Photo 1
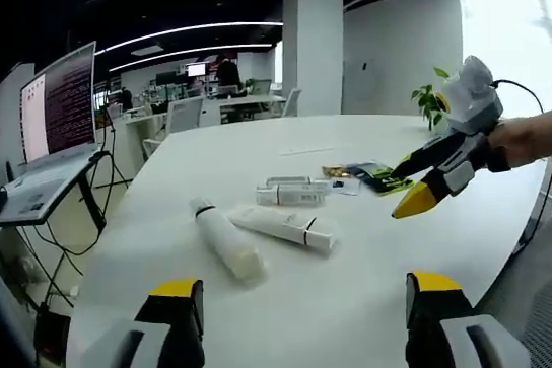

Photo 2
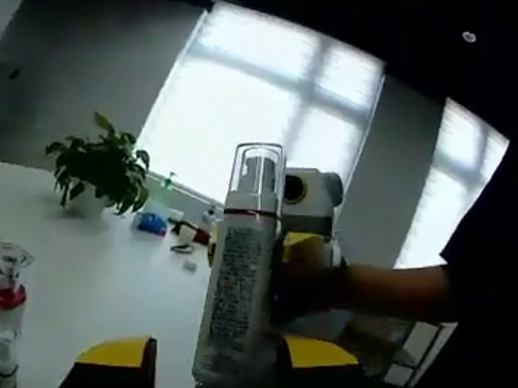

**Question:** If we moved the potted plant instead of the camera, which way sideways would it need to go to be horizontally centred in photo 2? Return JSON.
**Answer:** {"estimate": "right"}

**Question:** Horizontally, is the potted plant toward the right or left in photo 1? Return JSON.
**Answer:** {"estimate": "right"}

